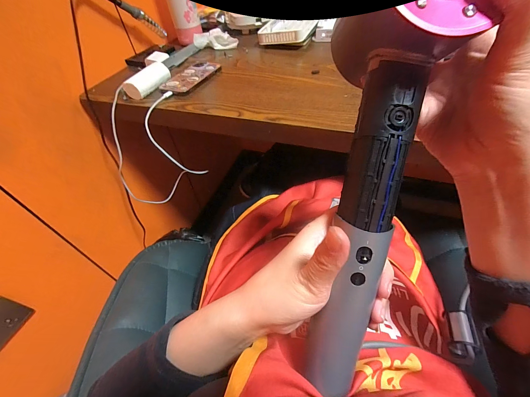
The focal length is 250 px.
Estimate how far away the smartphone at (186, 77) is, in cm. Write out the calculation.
Edge pixels: (159, 89), (220, 65)
Real size parallel to the image plane ≈ 13.8 cm
Size in the image = sqrt((220 - 159)^2 + (89 - 65)^2) = 66 px
Distance = focal length * real size / size in the image = 250 * 13.8 / 66 = 52.3 cm
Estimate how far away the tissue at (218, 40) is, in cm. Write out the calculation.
Edge pixels: (193, 40), (238, 40)
Real size parallel to the image plane ≈ 11.9 cm
Size in the image = 238 - 193 = 45 px
Distance = focal length * real size / size in the image = 250 * 11.9 / 45 = 66.1 cm
